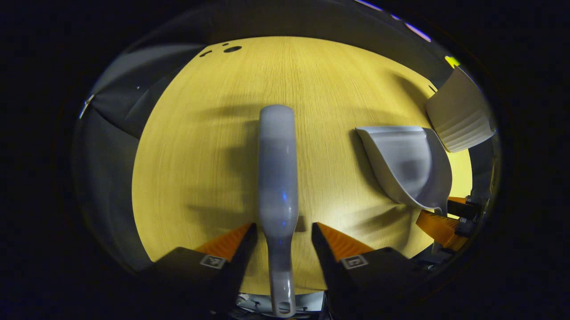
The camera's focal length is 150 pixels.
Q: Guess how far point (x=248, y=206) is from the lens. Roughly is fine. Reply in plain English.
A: Around 17cm.
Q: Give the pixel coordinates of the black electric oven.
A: This image doesn't seem to have a black electric oven in it.
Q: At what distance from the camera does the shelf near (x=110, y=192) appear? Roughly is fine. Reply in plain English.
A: I don't see any shelf in this image.
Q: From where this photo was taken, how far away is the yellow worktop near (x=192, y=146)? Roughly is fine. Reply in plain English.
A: Its depth is about 18cm.
